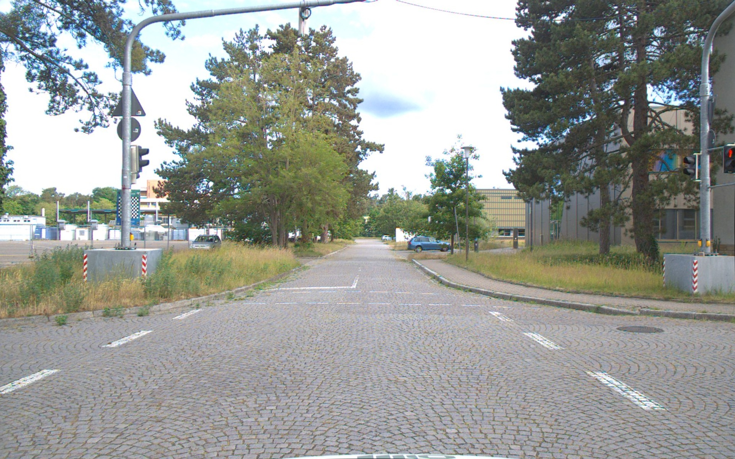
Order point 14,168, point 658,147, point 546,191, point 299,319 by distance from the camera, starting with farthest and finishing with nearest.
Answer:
point 546,191 > point 658,147 > point 14,168 > point 299,319

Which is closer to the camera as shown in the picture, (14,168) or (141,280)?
(141,280)

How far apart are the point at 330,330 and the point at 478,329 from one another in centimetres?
238

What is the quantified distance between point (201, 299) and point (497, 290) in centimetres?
830

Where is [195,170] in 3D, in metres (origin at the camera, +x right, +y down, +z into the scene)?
(-13.52, -3.97, 46.94)

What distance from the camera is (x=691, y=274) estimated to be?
14.9 metres

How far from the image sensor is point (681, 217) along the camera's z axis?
55.7 metres

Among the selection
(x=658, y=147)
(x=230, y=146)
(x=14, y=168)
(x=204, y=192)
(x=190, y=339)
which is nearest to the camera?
(x=190, y=339)

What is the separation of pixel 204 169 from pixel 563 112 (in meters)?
28.7

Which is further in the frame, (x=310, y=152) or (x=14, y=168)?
(x=310, y=152)

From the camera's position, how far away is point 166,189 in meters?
49.6

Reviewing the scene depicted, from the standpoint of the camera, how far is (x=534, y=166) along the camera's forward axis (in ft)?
96.2

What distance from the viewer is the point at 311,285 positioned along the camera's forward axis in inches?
752

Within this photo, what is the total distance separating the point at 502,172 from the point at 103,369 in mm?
30143

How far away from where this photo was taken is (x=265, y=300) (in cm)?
1471

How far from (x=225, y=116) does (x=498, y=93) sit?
22.0 metres

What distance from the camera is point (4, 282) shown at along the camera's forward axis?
1378cm

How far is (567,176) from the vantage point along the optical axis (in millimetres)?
27851

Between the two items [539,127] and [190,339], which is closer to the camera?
[190,339]

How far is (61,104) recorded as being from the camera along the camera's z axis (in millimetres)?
21974

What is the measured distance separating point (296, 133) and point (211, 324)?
3662 cm

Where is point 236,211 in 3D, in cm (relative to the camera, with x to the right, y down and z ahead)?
(-1101, -107, 4960)

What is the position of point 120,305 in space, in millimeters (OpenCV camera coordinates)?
(-4968, 1486, 12155)
